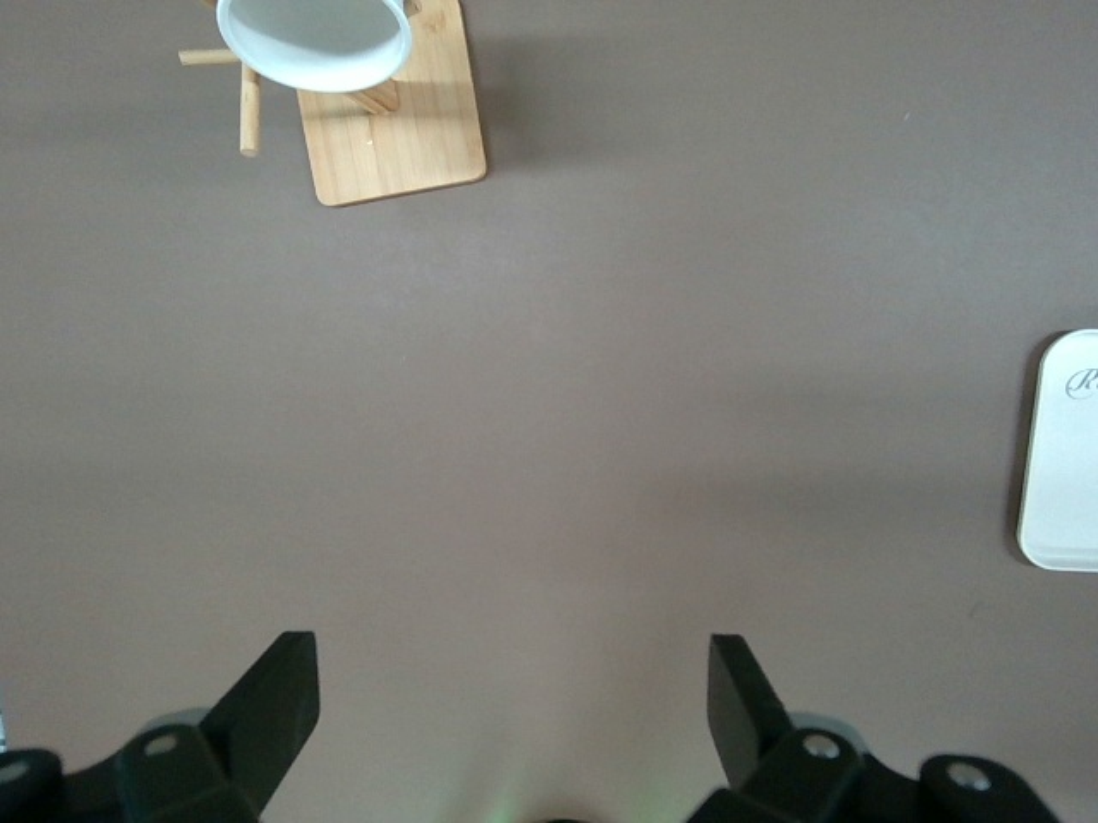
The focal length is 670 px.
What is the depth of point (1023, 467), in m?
0.61
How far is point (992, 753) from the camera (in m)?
0.66
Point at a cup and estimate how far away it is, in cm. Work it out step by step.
Position in the image: (306, 43)
Edge pixels: (229, 46), (410, 46)
Size in pixels = 410 - 229 = 181 px
Actual size ≈ 9.4 cm
Distance = focal length * actual size / size in pixels = 670 * 9.4 / 181 = 34.8 cm
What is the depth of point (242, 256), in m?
0.64
